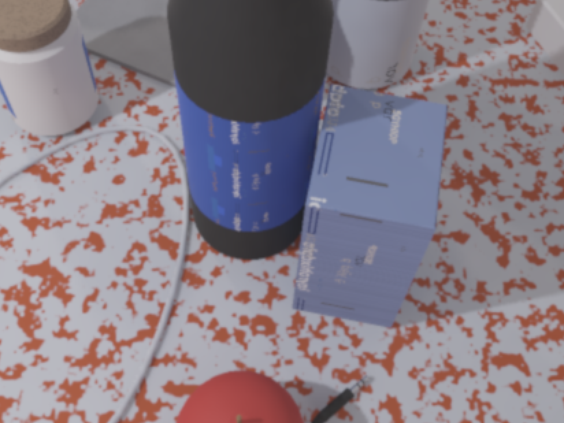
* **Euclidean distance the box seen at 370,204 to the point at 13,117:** 0.284 m
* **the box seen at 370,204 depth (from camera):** 0.355 m
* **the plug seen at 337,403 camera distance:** 0.435 m
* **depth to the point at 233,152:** 0.376 m
